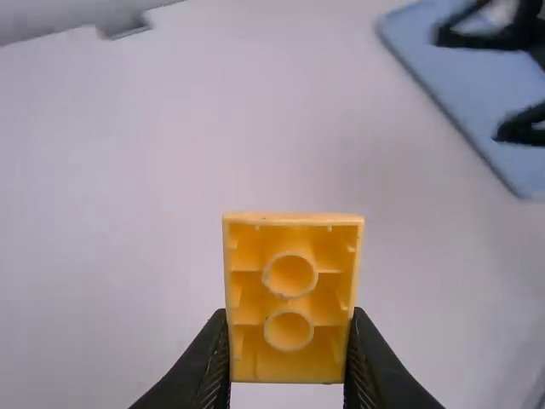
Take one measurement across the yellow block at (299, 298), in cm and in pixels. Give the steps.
Physical span ≈ 3.2 cm
Edges: (226, 297), (355, 299)
Span in the image = √((355 - 226)² + (299 - 297)²) = 129 px
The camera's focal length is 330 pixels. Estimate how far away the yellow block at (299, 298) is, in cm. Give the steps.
Distance from the camera = focal length × physical span / span in the image = 330 × 3.2 / 129 = 8.2 cm
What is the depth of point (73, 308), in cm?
29.4
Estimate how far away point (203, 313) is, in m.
0.323
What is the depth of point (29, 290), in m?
0.289
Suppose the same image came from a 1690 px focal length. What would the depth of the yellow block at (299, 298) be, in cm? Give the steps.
Distance from the camera = focal length × physical span / span in the image = 1690 × 3.2 / 129 = 41.9 cm
